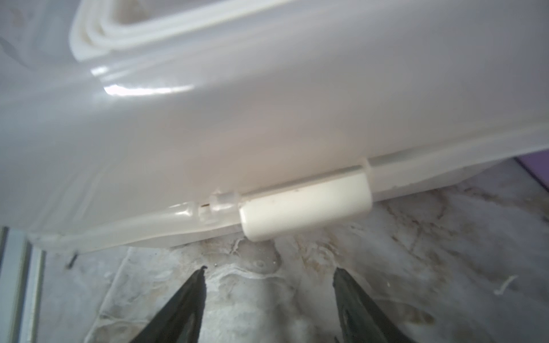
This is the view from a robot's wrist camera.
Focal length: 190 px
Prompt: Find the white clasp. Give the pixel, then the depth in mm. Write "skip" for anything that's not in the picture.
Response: (x=306, y=208), 68 millimetres

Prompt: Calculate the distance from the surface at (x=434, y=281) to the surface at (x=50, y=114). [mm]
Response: 192 millimetres

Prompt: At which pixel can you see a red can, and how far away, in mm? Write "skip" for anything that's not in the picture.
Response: skip

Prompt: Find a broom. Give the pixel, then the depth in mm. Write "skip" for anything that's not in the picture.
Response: skip

